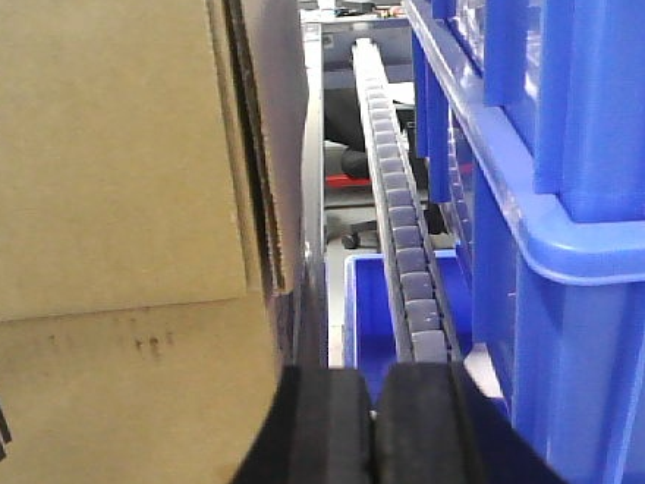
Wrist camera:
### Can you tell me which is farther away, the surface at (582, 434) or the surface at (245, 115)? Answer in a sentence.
It's the surface at (582, 434).

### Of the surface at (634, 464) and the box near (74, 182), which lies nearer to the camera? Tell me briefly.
Should be the box near (74, 182).

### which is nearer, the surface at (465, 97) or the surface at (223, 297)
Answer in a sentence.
I'd say the surface at (223, 297).

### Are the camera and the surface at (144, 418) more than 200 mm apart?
Yep

